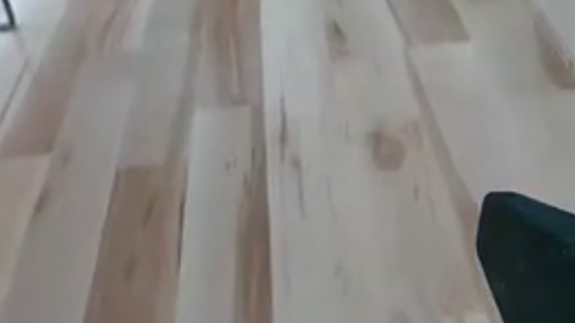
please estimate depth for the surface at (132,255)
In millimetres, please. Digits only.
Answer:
366
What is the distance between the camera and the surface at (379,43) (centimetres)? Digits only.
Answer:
49.4
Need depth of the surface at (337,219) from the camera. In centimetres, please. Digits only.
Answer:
37.3
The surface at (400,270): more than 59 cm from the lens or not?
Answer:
No.
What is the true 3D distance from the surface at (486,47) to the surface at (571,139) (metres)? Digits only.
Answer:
0.098
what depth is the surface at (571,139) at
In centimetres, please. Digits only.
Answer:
40.4
